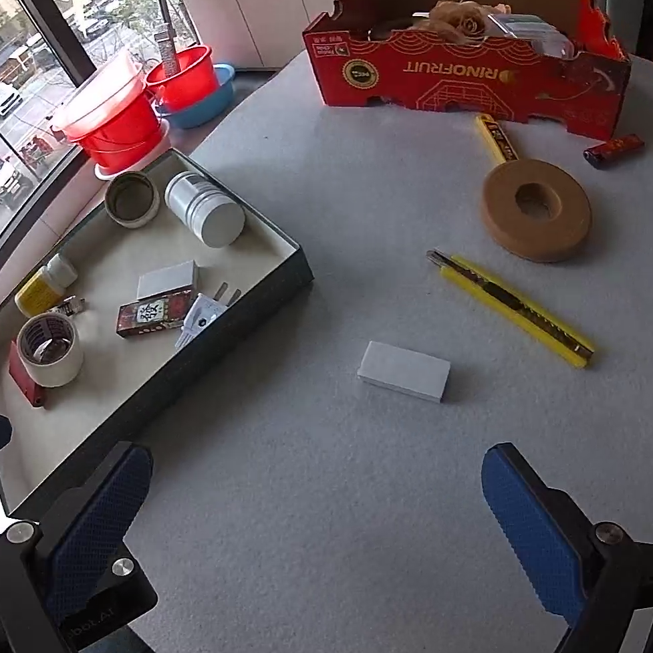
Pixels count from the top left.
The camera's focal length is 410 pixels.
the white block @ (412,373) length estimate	4.9 cm
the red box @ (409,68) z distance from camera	30.6 cm
